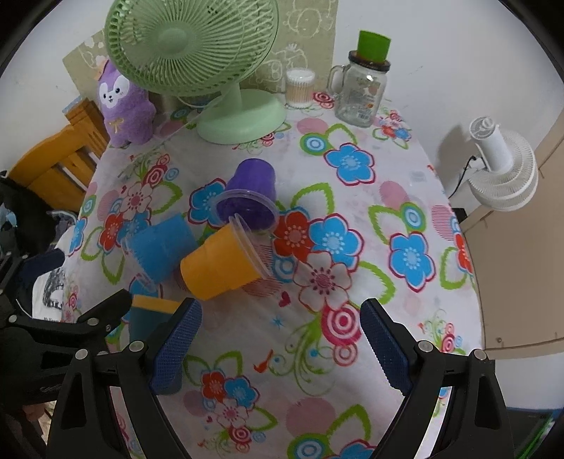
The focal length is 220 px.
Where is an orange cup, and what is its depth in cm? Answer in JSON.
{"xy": [222, 263], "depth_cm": 20.2}
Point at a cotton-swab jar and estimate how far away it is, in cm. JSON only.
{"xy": [300, 88], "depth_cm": 34.3}
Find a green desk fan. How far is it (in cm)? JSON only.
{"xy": [226, 67], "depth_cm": 19.0}
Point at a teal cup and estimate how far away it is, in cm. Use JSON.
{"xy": [150, 318], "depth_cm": 18.6}
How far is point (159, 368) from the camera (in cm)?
6.4
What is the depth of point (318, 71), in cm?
36.9
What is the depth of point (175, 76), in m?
0.186
